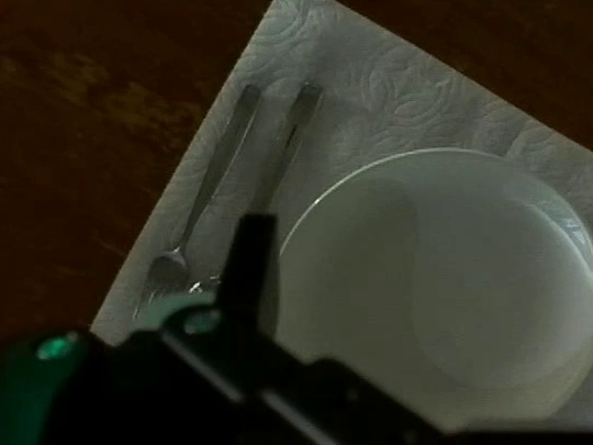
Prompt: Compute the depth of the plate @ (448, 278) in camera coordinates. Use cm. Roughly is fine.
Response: around 54 cm

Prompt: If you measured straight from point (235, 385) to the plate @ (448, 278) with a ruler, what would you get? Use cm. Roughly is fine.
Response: around 45 cm

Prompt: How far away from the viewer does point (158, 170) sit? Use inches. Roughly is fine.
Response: around 21 in

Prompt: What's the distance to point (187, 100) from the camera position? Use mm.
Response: around 513 mm

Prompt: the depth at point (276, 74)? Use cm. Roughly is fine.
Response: around 50 cm

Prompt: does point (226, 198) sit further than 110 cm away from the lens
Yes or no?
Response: no

